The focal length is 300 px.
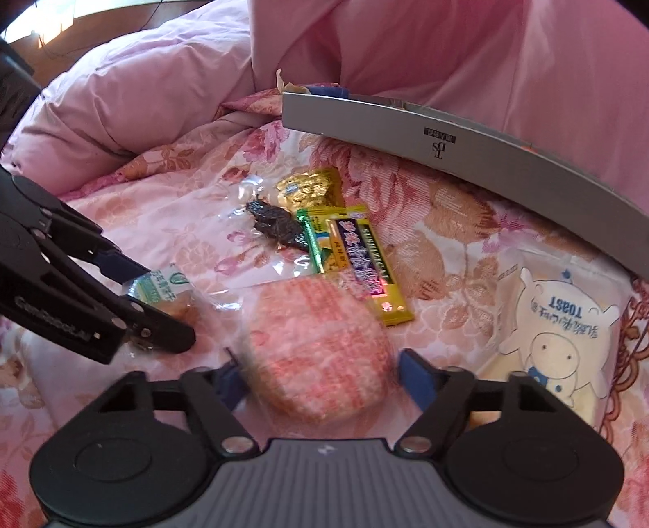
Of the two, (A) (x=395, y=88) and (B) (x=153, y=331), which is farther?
(A) (x=395, y=88)

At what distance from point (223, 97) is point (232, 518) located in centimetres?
47.3

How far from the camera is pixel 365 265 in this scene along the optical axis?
19.7 cm

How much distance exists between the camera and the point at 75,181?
322 millimetres

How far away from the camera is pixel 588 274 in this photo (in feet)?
0.42

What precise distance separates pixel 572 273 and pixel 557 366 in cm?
5.9

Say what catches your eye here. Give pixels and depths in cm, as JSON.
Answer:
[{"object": "toast bag", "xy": [562, 326], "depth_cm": 12.2}, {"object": "pink rice cracker pack", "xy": [316, 347], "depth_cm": 11.8}]

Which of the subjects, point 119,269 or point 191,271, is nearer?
point 119,269

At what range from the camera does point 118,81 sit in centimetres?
29.0

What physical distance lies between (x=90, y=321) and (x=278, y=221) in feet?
0.55

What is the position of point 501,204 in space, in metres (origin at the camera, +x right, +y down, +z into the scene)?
(0.124, -0.043, 0.185)

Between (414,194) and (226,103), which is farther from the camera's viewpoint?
(226,103)

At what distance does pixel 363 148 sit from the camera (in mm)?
266

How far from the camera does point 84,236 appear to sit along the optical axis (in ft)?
0.49

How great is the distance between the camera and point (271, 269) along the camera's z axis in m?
0.22

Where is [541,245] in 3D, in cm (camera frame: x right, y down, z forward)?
(14.0, -1.4, 15.9)

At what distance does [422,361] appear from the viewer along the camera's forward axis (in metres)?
0.11

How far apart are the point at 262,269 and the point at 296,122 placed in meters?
0.15
